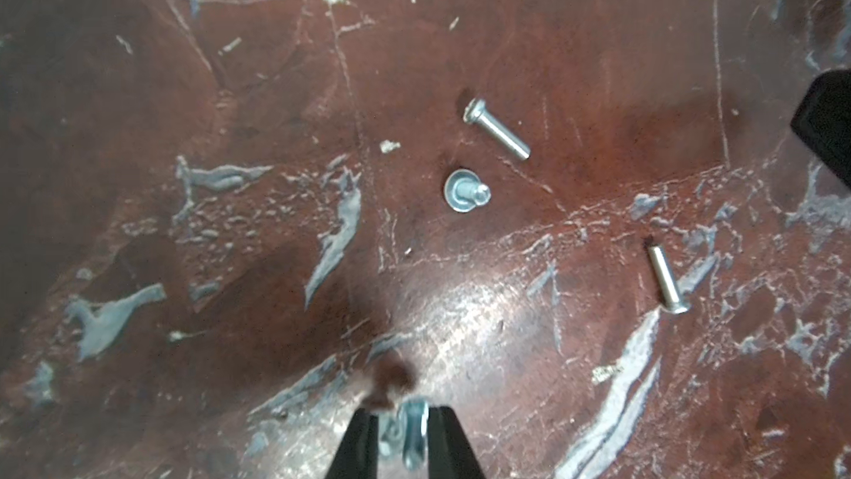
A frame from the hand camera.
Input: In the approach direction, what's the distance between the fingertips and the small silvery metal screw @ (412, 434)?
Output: Roughly 0.016 metres ahead of the tips.
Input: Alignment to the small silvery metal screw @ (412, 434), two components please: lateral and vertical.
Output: 0.003 metres to the right and 0.027 metres down, then it's aligned.
